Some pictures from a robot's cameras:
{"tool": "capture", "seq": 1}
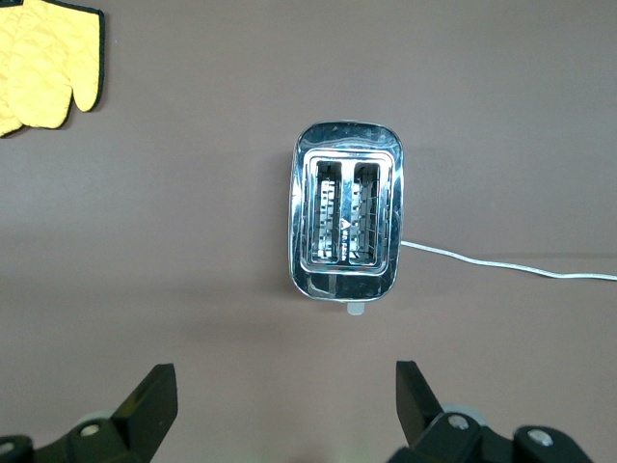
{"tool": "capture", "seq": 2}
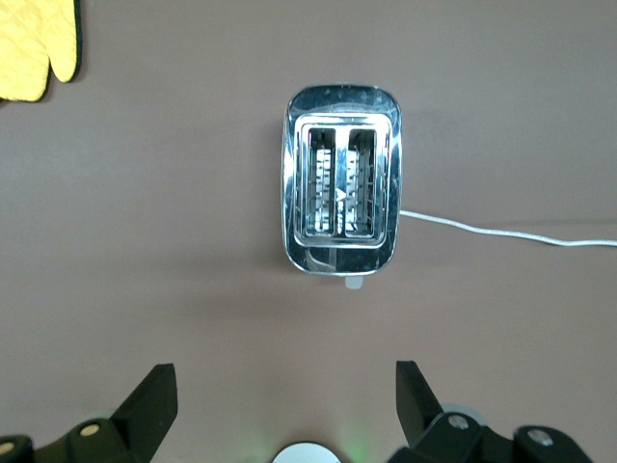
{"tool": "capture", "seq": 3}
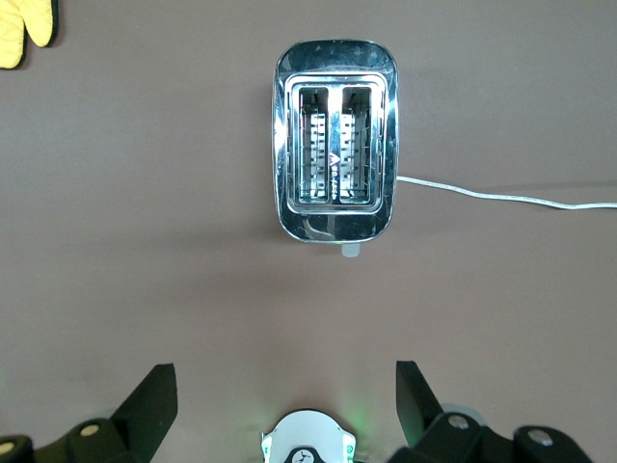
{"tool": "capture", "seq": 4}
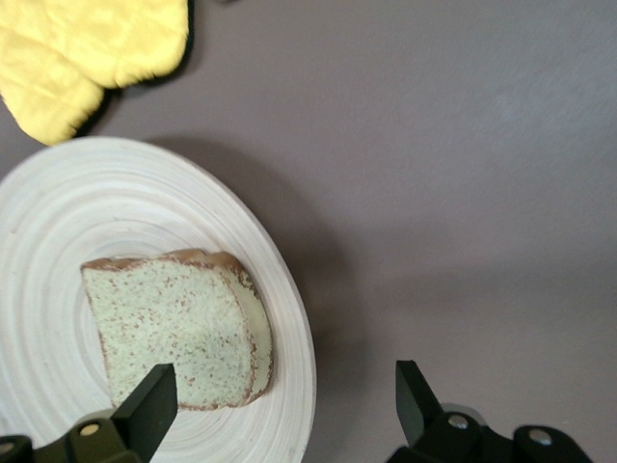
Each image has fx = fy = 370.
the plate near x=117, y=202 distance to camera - 266 mm
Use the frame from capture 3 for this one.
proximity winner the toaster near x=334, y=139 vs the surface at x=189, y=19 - the toaster near x=334, y=139
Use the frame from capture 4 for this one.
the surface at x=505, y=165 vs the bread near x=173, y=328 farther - the bread near x=173, y=328
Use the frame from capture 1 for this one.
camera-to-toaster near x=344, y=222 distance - 528 mm
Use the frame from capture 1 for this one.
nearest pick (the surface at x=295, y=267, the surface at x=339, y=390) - the surface at x=295, y=267
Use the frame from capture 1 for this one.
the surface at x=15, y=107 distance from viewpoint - 667 mm
